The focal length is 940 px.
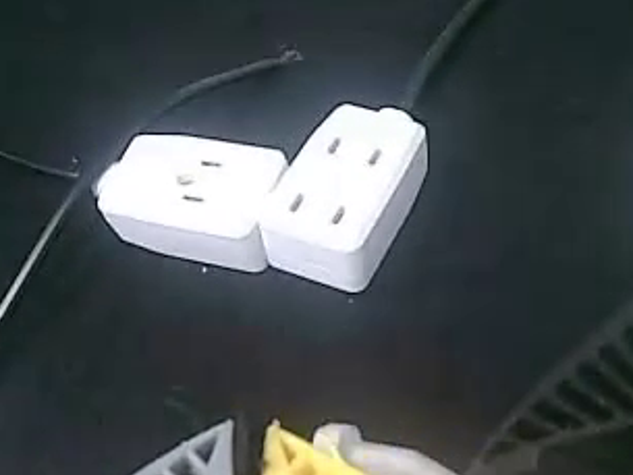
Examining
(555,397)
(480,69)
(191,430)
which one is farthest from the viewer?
(480,69)

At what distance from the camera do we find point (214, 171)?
259 mm

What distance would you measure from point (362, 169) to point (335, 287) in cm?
3.2

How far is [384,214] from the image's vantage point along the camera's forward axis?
0.243m

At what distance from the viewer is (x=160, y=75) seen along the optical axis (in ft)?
1.046

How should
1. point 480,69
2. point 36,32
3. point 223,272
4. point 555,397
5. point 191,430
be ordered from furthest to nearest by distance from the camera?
point 36,32 > point 480,69 > point 223,272 > point 191,430 > point 555,397

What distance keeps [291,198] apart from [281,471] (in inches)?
5.45

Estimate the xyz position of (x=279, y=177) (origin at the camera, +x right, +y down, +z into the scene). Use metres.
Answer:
(-0.010, -0.016, 0.254)

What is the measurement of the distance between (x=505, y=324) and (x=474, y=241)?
0.090 feet

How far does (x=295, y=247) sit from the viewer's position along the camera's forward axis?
0.799 feet

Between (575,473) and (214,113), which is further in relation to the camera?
(214,113)

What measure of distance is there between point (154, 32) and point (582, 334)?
185 mm

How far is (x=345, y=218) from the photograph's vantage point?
0.784 ft

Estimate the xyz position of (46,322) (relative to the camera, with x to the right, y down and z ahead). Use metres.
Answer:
(-0.075, 0.024, 0.264)

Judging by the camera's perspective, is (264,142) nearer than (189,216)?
No

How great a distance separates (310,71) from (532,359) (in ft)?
0.414

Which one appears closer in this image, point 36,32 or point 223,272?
point 223,272

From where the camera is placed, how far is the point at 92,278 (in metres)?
0.270

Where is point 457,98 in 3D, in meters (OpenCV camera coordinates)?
(0.042, -0.041, 0.284)

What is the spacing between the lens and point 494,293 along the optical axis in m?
0.240

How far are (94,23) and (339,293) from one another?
154 millimetres

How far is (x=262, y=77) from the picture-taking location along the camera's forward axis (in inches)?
12.14

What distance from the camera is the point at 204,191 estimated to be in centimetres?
25.5
